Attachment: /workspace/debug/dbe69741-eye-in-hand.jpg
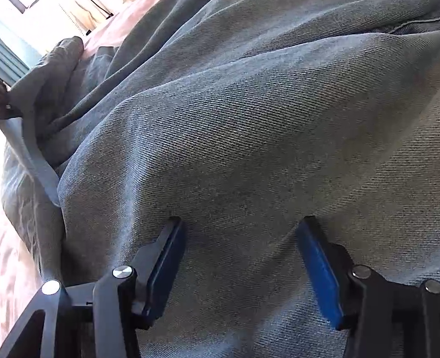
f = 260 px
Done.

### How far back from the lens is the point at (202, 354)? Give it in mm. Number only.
103

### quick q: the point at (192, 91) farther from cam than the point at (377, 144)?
yes

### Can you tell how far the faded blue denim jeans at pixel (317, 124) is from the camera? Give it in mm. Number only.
94

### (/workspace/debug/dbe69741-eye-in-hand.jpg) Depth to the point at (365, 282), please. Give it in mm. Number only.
67

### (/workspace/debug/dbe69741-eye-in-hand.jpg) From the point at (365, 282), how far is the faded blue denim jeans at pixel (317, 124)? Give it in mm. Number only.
62

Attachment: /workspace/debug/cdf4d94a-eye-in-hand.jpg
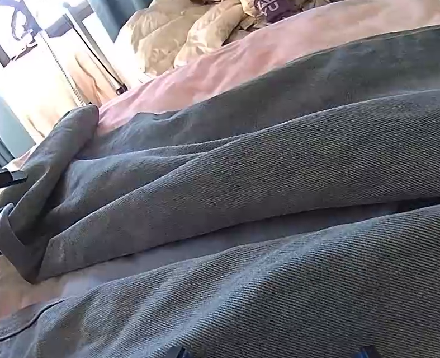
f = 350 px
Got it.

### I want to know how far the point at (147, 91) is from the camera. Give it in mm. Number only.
452

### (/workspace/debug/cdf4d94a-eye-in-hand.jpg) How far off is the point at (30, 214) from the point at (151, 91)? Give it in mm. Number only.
228

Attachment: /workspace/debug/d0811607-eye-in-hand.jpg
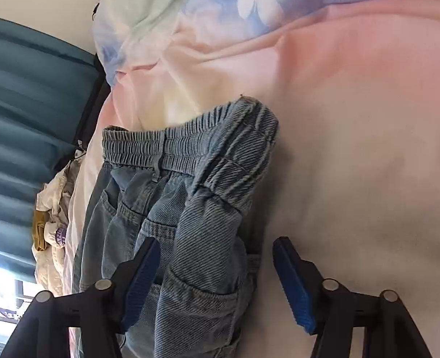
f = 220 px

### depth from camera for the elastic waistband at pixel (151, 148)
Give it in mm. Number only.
245

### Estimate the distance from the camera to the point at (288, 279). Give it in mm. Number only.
86

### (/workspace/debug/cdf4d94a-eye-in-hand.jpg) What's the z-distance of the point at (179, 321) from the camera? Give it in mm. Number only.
139

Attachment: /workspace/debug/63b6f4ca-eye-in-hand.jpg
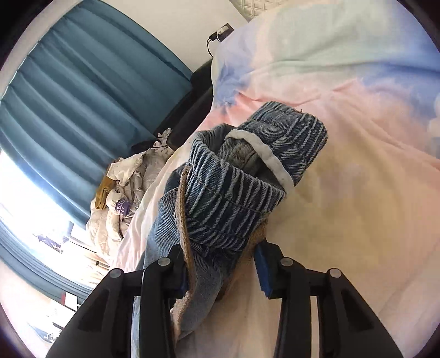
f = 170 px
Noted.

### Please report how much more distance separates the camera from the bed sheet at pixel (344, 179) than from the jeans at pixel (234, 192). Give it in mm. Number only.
72

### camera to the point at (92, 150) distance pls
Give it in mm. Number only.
1045

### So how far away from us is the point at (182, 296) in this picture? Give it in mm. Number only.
64

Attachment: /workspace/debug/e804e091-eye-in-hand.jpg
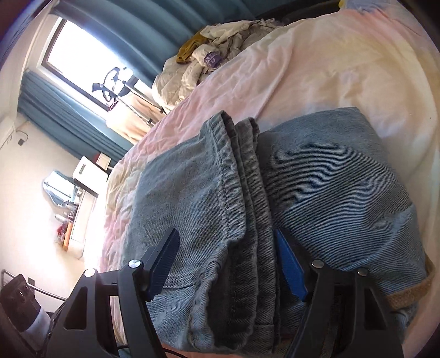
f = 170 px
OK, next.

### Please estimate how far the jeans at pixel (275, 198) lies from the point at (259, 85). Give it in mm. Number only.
253

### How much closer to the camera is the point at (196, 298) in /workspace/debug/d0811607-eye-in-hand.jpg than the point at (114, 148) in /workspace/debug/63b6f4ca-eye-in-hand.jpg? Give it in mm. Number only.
1059

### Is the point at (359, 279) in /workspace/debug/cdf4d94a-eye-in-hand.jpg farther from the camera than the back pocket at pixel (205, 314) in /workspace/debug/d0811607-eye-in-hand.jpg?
yes

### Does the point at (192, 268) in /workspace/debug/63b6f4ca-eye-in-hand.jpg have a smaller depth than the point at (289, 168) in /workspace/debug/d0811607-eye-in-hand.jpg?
yes

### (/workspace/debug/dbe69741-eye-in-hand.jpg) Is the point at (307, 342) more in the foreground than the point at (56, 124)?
yes

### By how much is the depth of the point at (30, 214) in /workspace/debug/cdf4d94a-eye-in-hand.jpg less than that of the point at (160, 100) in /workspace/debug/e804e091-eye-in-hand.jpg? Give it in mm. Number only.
652

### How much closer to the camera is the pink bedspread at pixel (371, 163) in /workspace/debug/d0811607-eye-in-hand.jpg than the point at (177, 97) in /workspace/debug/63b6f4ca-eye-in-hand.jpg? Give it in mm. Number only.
1246

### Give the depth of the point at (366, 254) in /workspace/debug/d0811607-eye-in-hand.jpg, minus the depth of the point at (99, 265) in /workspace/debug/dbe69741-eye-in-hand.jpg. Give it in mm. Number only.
-67

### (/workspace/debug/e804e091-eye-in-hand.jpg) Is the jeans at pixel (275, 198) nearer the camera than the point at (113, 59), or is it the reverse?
jeans at pixel (275, 198)

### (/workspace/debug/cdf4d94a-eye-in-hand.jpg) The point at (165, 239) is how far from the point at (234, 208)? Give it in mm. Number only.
53

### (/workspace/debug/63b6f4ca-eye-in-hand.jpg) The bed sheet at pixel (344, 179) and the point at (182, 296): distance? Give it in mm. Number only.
189

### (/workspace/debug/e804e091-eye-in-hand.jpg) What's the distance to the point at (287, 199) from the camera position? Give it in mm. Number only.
108

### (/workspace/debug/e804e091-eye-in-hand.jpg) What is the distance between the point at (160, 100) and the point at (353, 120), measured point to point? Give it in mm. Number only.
1102

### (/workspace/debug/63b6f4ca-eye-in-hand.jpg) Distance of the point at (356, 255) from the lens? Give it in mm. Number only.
113

